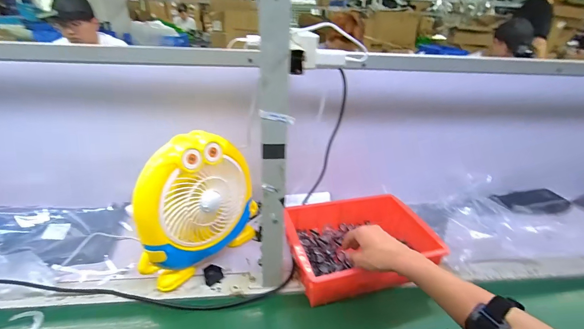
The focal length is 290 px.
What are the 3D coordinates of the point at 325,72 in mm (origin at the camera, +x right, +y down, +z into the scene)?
(66, -184, 571)

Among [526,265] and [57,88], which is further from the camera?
[57,88]

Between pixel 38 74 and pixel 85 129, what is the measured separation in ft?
0.62

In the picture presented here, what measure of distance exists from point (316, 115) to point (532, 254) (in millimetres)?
586

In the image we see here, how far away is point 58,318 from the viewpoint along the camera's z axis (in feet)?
1.59

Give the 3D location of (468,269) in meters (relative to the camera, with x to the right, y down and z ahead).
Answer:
(0.376, 0.224, 0.610)

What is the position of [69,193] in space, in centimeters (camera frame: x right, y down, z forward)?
(-68.7, 8.8, 88.1)

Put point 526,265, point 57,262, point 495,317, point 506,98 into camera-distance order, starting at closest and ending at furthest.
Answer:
point 495,317 < point 57,262 < point 526,265 < point 506,98

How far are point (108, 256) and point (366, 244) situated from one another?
1.747 ft

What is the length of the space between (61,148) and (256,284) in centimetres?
78.0

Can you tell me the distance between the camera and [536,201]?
838mm

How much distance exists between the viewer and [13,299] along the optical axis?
0.50m

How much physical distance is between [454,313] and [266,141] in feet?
1.10

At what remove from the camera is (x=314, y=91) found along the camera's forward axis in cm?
60.3

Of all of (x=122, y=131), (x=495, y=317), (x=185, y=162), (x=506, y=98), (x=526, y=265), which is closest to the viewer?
(x=495, y=317)

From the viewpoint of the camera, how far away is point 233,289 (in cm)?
54.4

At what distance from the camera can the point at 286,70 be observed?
37.1 cm

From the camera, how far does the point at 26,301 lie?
0.51m

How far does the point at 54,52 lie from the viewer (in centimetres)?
77.0

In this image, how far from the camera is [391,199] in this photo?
0.68 m

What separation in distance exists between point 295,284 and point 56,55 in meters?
0.86

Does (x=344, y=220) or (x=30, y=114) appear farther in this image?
(x=30, y=114)

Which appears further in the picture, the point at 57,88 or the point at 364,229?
the point at 57,88
